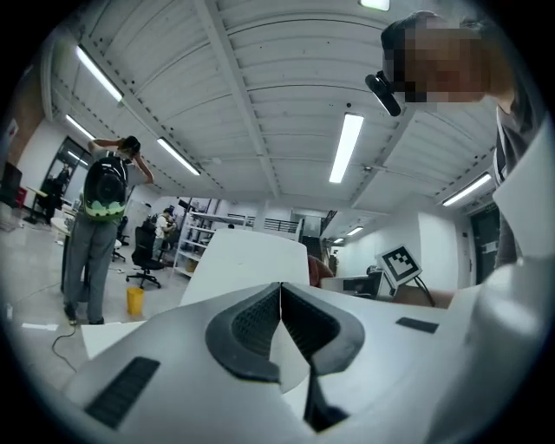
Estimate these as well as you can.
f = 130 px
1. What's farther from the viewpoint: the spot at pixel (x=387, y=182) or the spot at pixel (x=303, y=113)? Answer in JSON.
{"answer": "spot at pixel (x=387, y=182)"}
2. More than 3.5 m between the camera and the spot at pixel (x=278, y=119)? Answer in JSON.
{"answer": false}
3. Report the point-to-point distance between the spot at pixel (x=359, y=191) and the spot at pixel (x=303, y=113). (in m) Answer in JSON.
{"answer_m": 2.06}
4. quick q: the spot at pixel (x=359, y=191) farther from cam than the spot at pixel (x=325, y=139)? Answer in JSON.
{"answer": true}
